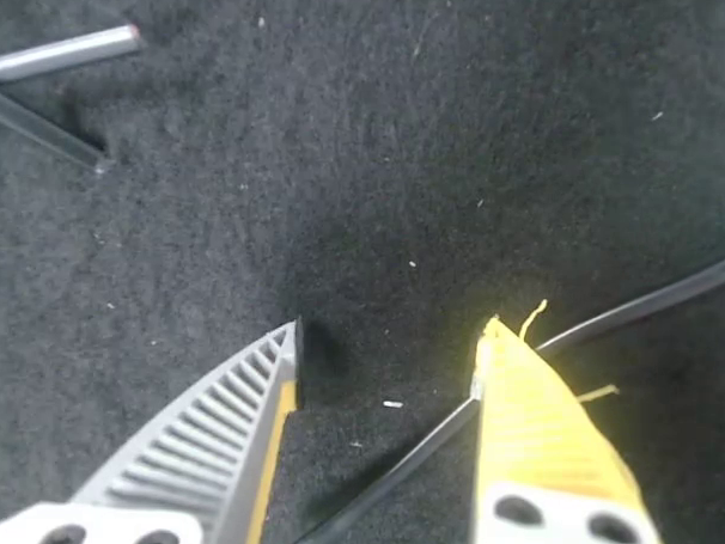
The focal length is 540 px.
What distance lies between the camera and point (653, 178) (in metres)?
0.122

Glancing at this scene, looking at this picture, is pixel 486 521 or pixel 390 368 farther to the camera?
pixel 390 368

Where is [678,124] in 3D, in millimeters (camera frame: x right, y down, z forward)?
(70, -32, 120)

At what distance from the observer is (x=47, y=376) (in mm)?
123

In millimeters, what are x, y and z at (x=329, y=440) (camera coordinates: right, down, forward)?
(-8, 40, 129)

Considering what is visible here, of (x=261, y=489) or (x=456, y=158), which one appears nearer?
(x=261, y=489)

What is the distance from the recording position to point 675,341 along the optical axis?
0.128 metres

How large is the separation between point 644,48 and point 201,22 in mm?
94

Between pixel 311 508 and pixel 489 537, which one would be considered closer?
pixel 489 537

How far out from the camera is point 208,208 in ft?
0.387

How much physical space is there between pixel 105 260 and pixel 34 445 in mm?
48

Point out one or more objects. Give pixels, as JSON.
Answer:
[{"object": "thin black cord", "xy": [639, 305]}]

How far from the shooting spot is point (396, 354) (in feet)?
0.412

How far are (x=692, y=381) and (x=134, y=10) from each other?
0.149 m

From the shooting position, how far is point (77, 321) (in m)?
0.121

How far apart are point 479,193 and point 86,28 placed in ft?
0.293

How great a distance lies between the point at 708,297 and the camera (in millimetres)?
127

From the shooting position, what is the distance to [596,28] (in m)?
0.116
